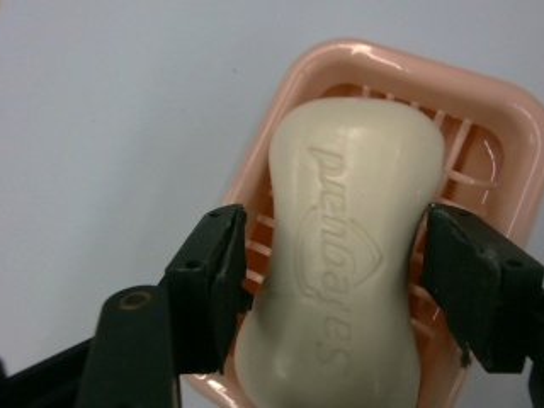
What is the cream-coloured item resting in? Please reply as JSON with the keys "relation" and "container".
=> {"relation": "in", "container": "pink plastic dish"}
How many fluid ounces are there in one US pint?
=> 16 fluid ounces
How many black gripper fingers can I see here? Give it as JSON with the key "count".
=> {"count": 2}
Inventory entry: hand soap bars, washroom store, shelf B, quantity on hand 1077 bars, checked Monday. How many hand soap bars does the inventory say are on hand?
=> The inventory lists 1077 bars on hand.
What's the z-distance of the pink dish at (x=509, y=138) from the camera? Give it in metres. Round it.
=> 0.10m.
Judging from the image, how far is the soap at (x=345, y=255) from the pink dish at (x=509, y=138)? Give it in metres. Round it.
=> 0.07m.
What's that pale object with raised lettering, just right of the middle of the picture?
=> A bar of soap
